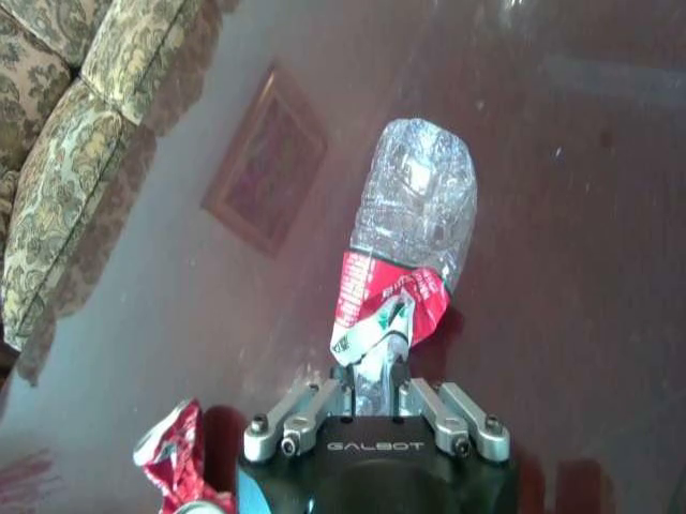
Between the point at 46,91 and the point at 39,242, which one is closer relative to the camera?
the point at 39,242

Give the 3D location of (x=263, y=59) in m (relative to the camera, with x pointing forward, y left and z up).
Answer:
(0.435, 0.105, 0.191)

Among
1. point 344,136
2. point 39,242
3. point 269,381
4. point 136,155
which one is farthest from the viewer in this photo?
point 39,242

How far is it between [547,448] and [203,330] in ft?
0.946

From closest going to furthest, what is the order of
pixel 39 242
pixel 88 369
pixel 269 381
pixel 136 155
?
pixel 269 381
pixel 88 369
pixel 136 155
pixel 39 242

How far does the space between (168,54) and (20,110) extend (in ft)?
2.260

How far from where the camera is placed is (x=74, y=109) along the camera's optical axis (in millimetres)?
1048

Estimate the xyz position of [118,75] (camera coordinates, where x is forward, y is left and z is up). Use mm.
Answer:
(915, 605, 371)

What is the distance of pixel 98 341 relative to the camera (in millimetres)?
448

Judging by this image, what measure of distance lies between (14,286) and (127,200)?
607 mm

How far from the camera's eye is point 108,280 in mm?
484

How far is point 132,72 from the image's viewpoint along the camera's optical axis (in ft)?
2.899

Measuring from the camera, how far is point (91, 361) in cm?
44.2

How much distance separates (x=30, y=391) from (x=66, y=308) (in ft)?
0.325

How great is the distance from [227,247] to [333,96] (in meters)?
0.154

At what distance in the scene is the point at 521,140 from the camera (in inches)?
8.66

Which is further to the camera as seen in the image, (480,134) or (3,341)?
(3,341)

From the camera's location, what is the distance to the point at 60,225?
2.827ft

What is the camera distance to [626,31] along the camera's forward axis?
0.685ft

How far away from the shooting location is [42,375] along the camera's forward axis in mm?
505

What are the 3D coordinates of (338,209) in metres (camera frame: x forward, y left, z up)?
(0.281, 0.007, 0.032)

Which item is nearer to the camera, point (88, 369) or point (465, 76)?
point (465, 76)

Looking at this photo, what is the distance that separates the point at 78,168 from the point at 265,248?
84.5 centimetres
